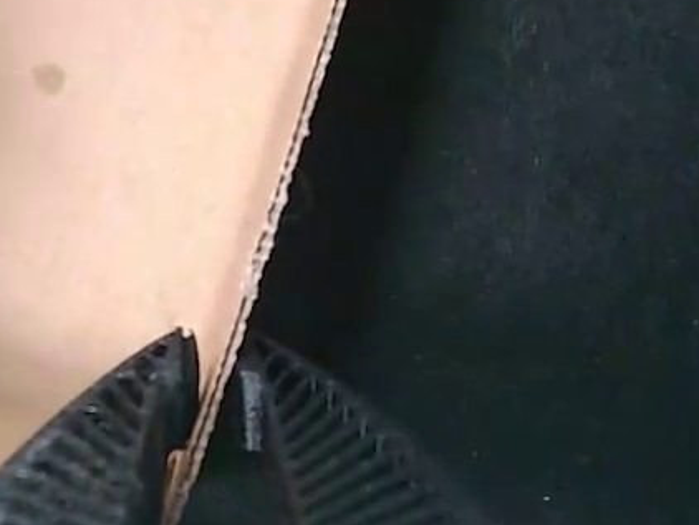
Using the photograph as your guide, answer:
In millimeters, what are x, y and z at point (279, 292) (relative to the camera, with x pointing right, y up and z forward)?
(-15, -6, 155)

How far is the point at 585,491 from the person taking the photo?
160 mm

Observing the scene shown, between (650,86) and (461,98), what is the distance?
0.040 meters

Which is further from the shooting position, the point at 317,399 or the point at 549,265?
the point at 549,265

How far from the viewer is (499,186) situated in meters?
0.162

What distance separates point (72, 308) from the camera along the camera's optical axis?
0.146 meters

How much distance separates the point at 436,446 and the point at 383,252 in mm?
41

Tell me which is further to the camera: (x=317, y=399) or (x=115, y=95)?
(x=115, y=95)

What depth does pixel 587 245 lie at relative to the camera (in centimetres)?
16.3

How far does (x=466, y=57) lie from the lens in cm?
16.3

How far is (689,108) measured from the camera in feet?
0.551

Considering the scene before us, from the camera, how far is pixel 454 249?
160 mm

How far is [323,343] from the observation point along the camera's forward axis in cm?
15.4

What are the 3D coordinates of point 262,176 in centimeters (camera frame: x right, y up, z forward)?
(-1.7, 1.7, 14.9)

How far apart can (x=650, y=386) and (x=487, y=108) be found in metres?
0.067

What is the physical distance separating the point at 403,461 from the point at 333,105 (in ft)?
0.270

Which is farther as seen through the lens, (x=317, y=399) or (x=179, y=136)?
(x=179, y=136)

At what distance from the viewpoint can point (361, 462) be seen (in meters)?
0.103

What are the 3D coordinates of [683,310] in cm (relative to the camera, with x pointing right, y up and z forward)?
(6.9, -1.0, 16.4)

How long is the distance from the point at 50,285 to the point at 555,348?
10.4 centimetres

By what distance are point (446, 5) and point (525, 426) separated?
0.295ft
